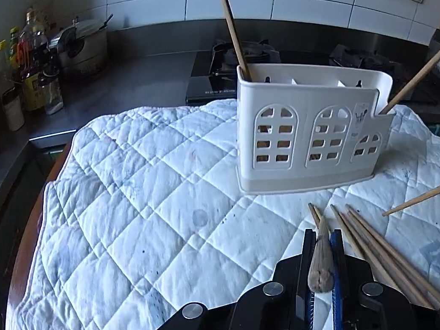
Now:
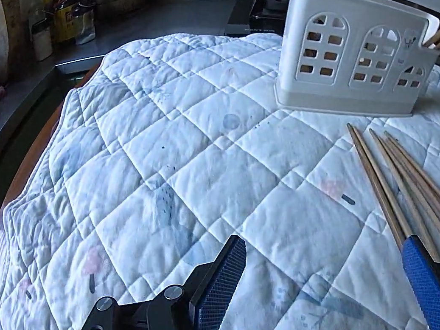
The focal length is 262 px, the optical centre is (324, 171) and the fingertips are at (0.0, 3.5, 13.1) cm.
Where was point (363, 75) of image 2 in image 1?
[319, 155]
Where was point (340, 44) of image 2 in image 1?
[291, 132]
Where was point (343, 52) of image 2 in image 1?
[295, 139]
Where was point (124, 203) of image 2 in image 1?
[121, 309]
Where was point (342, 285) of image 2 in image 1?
out of view
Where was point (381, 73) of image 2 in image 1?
[336, 149]
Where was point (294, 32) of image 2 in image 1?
[245, 126]
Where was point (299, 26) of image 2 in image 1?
[249, 121]
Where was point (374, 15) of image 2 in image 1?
[321, 98]
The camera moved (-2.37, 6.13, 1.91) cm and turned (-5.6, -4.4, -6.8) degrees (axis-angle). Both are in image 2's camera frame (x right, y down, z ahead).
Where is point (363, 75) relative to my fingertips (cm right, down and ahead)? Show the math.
Match in image 1: (319, 155)
Lens distortion: too large to triangulate
Depth by eye ≈ 28.4 cm
Right of the camera ≈ 4.5 cm
Down from the camera ≈ -10.9 cm
Offset = (right, down, depth) - fingertips = (4.5, -10.9, 28.4) - (0.0, 3.5, 13.1) = (4.5, -14.4, 15.3) cm
If I closed now, would that point be between the fingertips? no
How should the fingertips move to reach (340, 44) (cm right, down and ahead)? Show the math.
Match in image 1: (291, 132)
Lens distortion: too large to triangulate
Depth by eye ≈ 24.8 cm
Right of the camera ≈ 1.6 cm
Down from the camera ≈ -13.1 cm
Offset = (right, down, depth) - fingertips = (1.6, -13.1, 24.8) - (0.0, 3.5, 13.1) = (1.6, -16.6, 11.7) cm
If I closed now, would that point be between the fingertips? no
